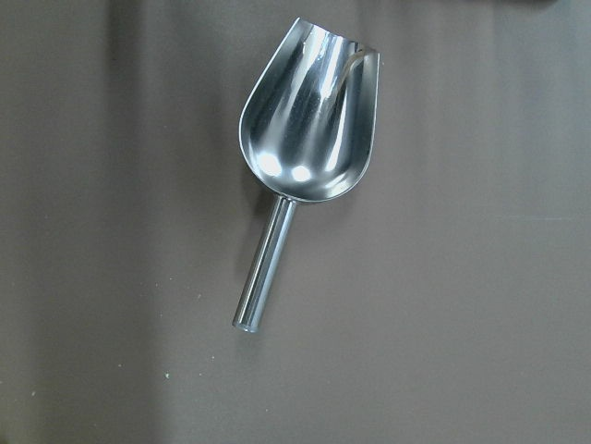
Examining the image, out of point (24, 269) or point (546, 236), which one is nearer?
point (24, 269)

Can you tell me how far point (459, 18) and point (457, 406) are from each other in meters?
0.330

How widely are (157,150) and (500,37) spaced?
0.304 m

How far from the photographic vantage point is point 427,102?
358mm

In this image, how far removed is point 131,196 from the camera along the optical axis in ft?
1.066

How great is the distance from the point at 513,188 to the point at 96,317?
358mm

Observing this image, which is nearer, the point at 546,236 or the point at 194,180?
the point at 194,180

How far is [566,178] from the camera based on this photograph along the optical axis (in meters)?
0.378

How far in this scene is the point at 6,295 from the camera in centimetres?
31.3

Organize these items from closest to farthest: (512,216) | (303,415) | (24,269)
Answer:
(24,269) < (303,415) < (512,216)

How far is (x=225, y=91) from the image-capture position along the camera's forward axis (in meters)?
0.335

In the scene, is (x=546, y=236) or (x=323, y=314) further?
(x=546, y=236)

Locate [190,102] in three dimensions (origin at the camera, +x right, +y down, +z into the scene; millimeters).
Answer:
(-82, -92, 331)

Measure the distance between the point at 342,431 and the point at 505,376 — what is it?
0.151m

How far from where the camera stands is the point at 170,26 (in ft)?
1.076

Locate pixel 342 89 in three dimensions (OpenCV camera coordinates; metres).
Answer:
(0.035, -0.102, 0.333)

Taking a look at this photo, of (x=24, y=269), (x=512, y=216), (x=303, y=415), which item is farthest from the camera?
(x=512, y=216)

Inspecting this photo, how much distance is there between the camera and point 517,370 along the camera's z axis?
37.3 cm

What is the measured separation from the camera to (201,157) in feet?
1.091

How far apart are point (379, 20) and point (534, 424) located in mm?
373

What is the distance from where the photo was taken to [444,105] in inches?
14.19

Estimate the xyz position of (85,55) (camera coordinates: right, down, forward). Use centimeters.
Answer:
(-15.8, -12.4, 31.9)

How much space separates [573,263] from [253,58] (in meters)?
0.329
